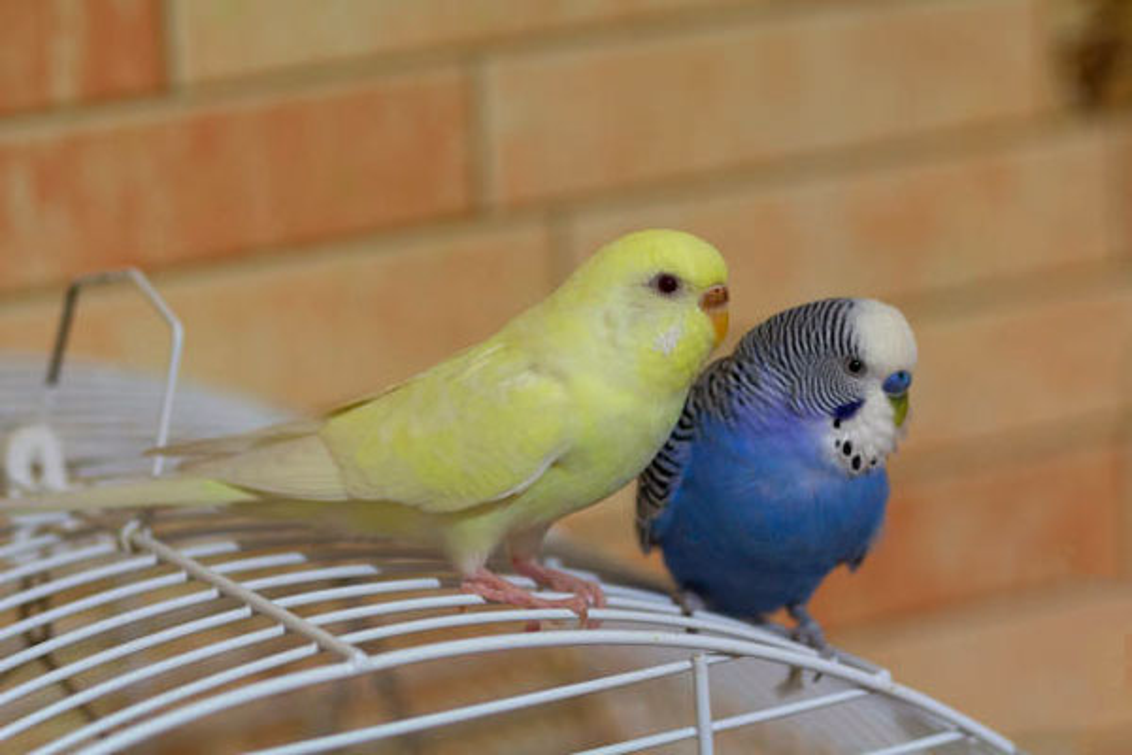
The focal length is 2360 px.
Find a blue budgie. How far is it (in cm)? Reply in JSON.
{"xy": [783, 461], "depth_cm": 49.8}
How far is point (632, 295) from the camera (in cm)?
48.2
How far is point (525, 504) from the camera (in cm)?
49.4
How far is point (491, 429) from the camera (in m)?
0.488
